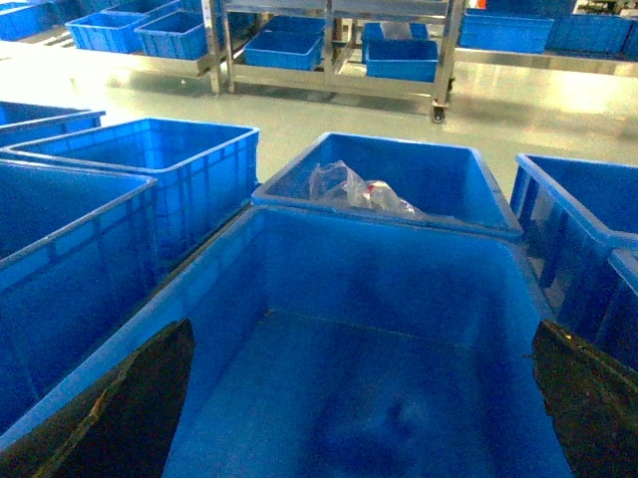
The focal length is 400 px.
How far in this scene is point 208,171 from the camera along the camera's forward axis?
29.78 inches

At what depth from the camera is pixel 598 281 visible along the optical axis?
0.489 m

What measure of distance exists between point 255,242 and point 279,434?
22.2 cm

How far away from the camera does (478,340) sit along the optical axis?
19.41 inches

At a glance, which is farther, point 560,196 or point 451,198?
point 451,198

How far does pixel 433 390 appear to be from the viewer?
0.458m

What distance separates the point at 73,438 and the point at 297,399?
406 mm

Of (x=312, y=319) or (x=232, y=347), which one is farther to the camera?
(x=312, y=319)

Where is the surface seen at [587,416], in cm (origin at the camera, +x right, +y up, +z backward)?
(5.2, -3.4, -8.1)

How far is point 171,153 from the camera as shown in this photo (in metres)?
1.032

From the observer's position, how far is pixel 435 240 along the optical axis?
0.484 meters

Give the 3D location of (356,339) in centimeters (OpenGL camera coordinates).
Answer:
(3.7, -12.1, -53.0)

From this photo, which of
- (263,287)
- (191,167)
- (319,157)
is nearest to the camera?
(263,287)

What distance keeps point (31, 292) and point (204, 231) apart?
0.400m

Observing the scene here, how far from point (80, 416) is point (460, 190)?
91.5 centimetres

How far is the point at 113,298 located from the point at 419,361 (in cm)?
40.0

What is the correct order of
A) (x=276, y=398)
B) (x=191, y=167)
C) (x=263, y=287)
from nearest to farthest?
(x=276, y=398)
(x=263, y=287)
(x=191, y=167)

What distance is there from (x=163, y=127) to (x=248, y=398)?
0.810 meters

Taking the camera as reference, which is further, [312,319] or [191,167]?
[191,167]

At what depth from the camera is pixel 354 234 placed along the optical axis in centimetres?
50.2

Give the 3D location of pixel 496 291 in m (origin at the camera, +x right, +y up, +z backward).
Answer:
(0.191, -0.049, -0.454)

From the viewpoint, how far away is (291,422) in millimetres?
419

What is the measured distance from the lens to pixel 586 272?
0.514 metres
